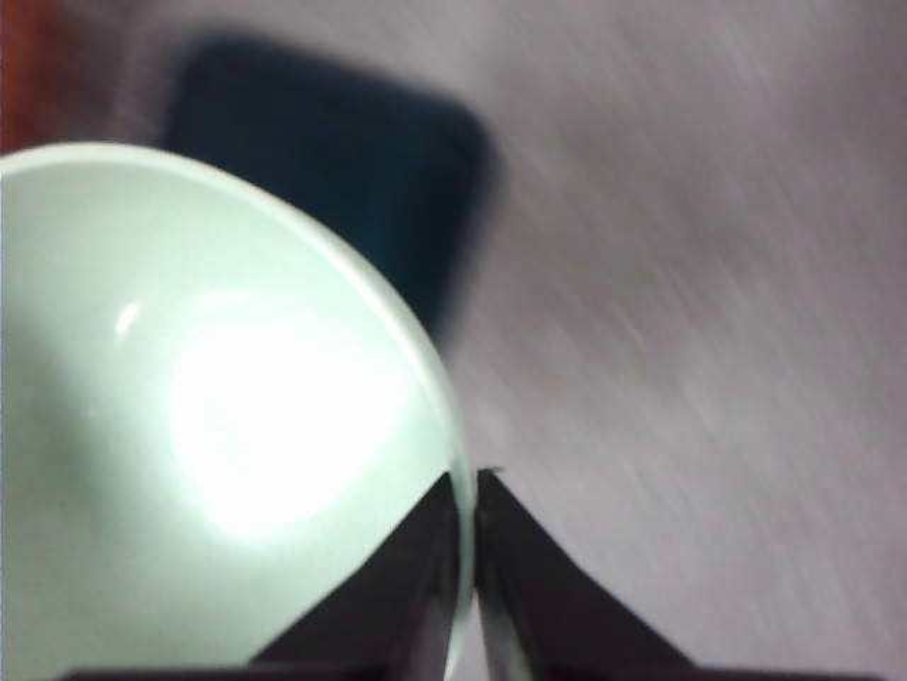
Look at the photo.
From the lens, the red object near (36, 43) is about 0.293 metres away.
